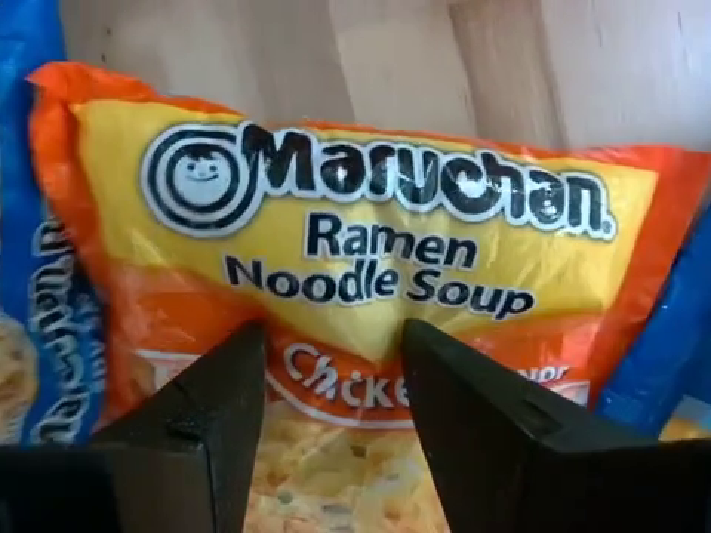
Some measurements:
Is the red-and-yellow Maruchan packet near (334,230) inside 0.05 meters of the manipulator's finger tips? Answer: yep
